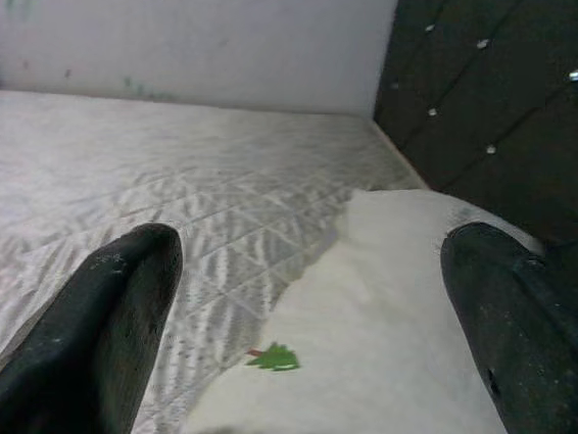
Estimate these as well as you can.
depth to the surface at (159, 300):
8.9 cm
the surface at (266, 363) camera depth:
38.4 cm
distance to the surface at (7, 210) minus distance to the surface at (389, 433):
42.3 cm
